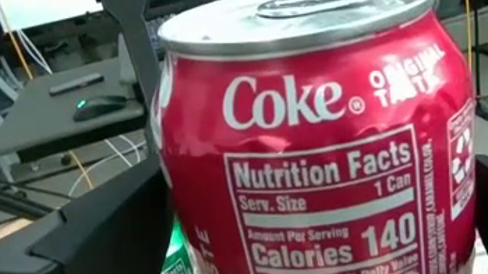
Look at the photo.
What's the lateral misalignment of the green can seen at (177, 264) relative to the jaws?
Best guess: 6.2 centimetres left.
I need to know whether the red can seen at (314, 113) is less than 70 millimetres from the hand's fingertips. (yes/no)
Yes
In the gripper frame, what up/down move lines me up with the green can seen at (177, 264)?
You'd move 9.1 centimetres down.
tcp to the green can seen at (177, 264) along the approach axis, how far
About 7.0 centimetres along the axis.
